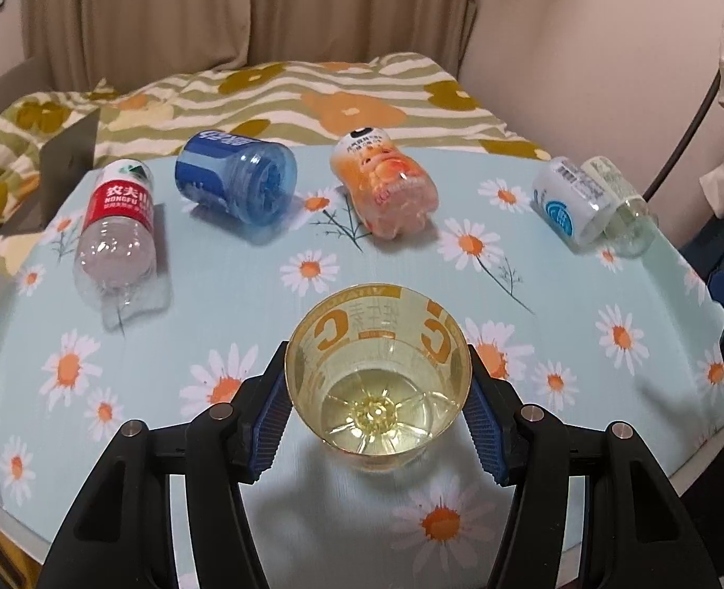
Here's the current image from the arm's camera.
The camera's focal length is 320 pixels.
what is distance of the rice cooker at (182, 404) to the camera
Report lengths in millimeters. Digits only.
No rice cooker in view.
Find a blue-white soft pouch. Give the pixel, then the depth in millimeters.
Not in frame.
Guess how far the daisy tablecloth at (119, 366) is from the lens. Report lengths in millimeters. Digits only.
163
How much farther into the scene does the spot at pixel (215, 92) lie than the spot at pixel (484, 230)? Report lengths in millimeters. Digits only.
616
